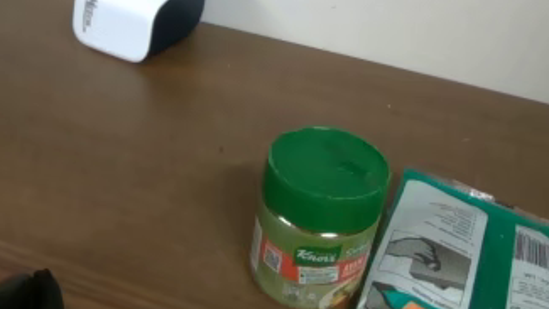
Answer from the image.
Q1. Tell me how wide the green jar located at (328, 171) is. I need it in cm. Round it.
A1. The green jar located at (328, 171): about 6 cm.

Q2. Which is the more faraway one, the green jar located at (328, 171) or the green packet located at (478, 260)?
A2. I'd go with the green packet.

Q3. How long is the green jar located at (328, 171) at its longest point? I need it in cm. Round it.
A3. About 10 cm, I think.

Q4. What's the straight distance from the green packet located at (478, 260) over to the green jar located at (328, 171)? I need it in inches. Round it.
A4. Roughly 5 in in a straight line.

